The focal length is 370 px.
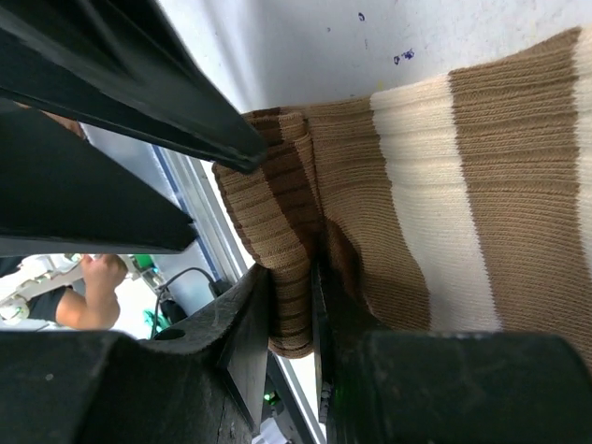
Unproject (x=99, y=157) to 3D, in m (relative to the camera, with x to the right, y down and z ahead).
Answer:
(-0.064, -0.021, 0.121)

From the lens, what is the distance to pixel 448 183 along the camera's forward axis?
84mm

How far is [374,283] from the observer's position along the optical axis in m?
0.12

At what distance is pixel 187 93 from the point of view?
0.295ft

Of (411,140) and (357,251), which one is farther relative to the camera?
(357,251)

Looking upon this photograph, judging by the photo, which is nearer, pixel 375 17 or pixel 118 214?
pixel 375 17

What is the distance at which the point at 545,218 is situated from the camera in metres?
0.07

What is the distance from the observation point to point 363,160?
10.6 centimetres

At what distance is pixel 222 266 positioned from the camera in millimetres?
317

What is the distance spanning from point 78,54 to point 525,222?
3.72 inches

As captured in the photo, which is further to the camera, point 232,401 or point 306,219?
point 306,219

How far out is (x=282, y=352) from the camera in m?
0.13

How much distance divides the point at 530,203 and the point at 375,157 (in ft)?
0.14

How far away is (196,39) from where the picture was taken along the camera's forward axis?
17.3 centimetres

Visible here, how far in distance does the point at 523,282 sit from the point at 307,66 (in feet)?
0.29

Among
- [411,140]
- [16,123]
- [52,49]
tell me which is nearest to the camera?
[52,49]

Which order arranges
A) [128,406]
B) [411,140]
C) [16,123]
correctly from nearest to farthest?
[128,406]
[411,140]
[16,123]

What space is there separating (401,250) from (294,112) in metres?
0.06

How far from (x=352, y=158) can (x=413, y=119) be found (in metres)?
0.03

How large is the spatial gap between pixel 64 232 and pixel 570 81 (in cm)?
11.7

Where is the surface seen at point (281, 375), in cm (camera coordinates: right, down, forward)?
(-1.2, 13.3, 32.0)

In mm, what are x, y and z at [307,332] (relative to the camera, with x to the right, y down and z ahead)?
(4, 40, 132)

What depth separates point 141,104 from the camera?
7.5 centimetres
